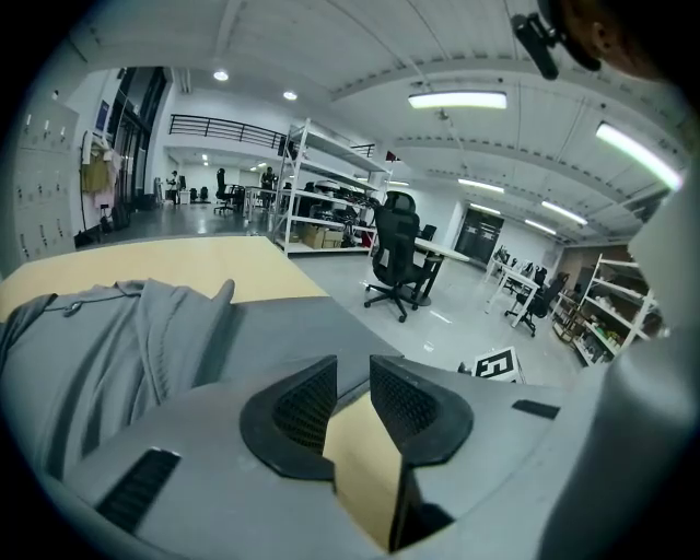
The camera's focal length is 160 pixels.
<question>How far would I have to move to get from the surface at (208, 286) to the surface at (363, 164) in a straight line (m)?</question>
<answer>3.39</answer>
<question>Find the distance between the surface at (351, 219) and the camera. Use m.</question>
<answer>2.81</answer>
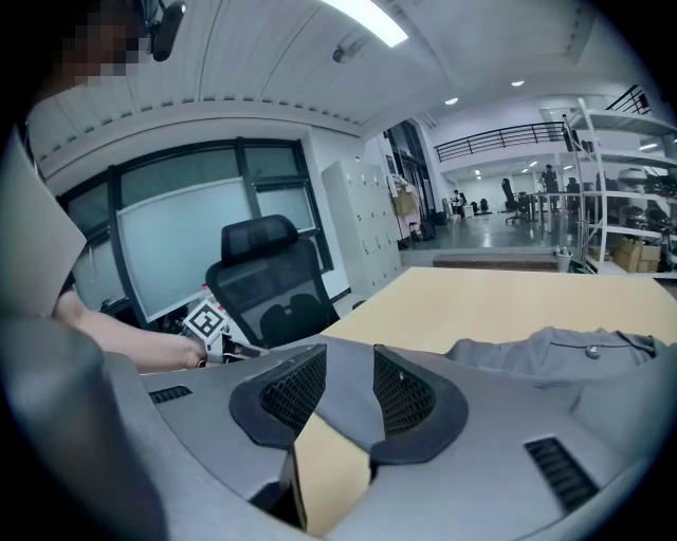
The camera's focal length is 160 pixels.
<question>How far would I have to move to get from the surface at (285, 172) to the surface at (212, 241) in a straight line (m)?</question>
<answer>1.44</answer>
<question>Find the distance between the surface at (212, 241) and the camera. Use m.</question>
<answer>1.53</answer>
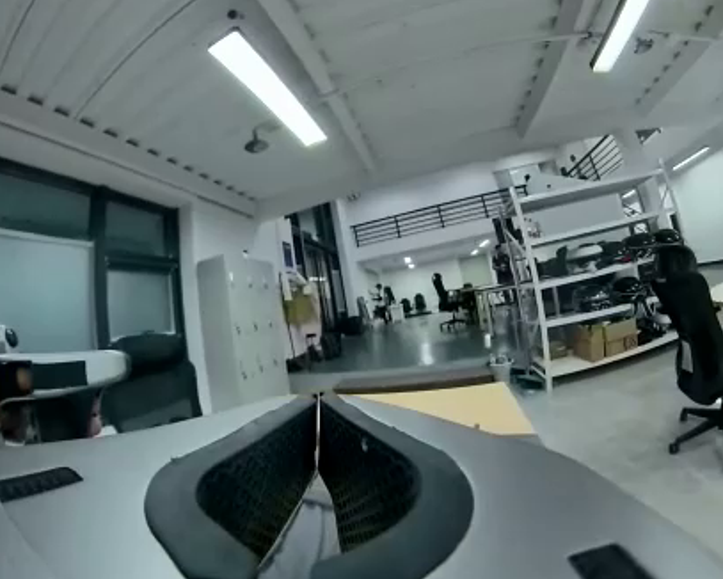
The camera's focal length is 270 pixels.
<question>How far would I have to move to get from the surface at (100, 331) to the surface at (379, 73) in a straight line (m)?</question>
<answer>3.15</answer>
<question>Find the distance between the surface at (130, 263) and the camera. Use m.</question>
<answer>2.01</answer>
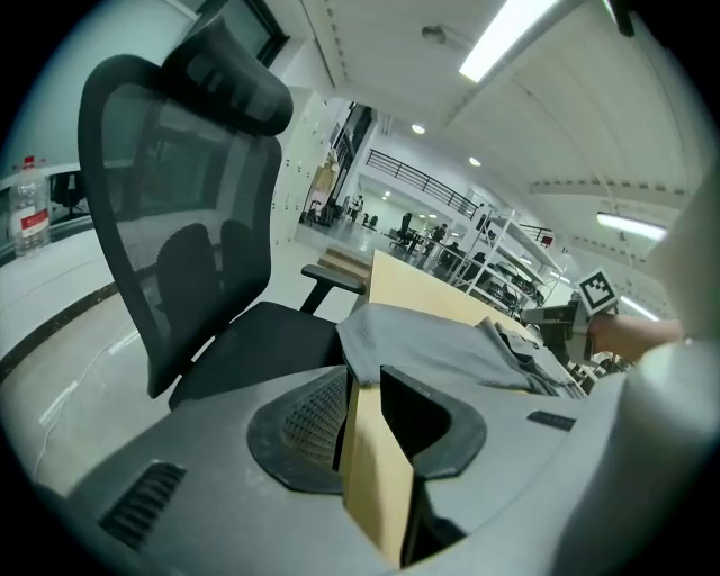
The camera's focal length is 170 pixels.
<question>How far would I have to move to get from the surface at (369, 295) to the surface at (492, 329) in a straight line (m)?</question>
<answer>0.31</answer>
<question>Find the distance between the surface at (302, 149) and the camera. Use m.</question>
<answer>1.41</answer>
